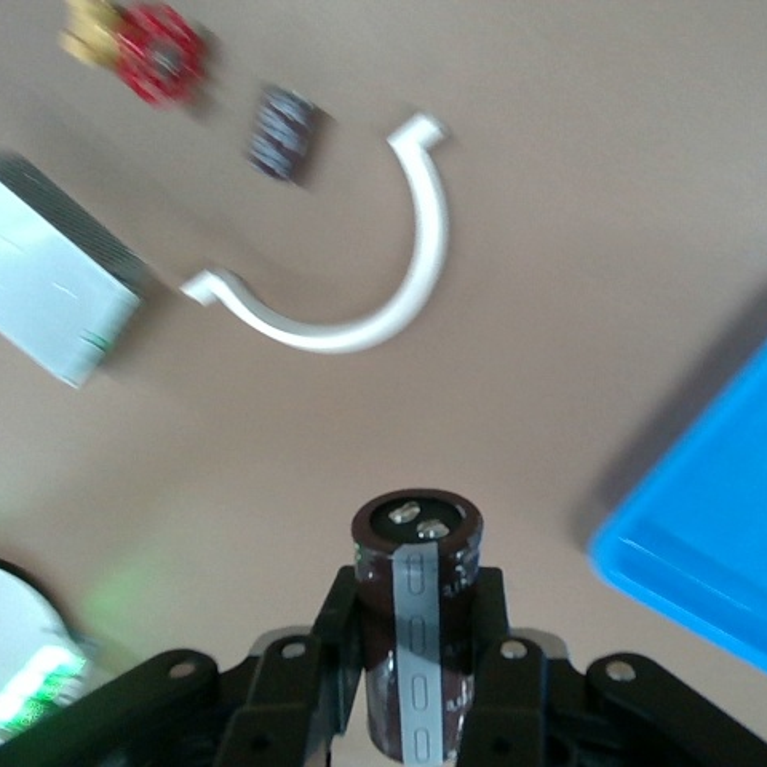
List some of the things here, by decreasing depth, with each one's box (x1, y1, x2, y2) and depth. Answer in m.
white curved handle: [181, 113, 447, 353]; 0.352 m
brass valve red handle: [117, 3, 206, 105]; 0.342 m

